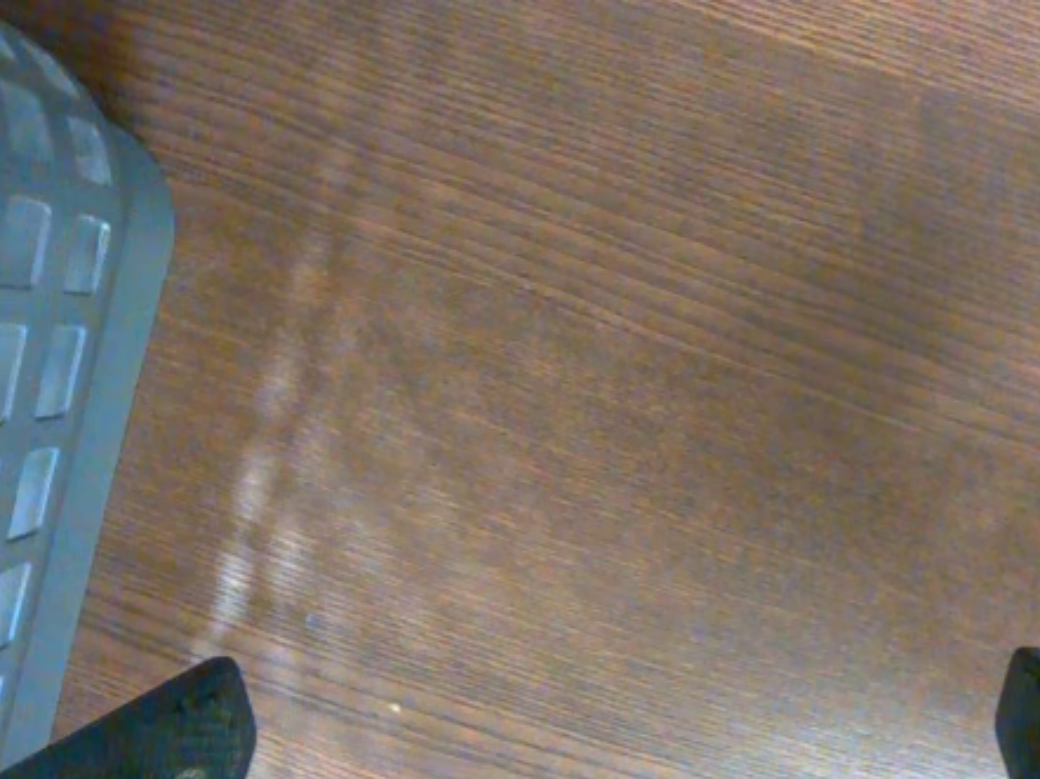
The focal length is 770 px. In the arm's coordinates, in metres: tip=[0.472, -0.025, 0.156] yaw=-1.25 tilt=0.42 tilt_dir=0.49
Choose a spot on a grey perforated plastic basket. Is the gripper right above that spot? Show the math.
Grey perforated plastic basket: pixel (24, 215)
Where the gripper would land: (663, 507)
Error right in the picture ≈ -0.153 m
Error up in the picture ≈ 0.080 m
Picture right, in the arm's axes = (cos(yaw), sin(yaw)) = (cos(-1.25), sin(-1.25)) = (0.315, -0.949)
Picture up, in the arm's axes = (-sin(yaw), cos(yaw)) = (0.949, 0.315)
Move = error right × picture right + error up × picture up = -0.153 × (0.315, -0.949) + 0.080 × (0.949, 0.315) = (0.028, 0.170) m
Target = tip + move = (0.472, -0.025) + (0.028, 0.170) = (0.500, 0.145) m
Length of the move = √(0.028² + 0.170²) = 0.172 m
Lined up (within 0.02 m)? 0.172 ≥ 0.02, so no
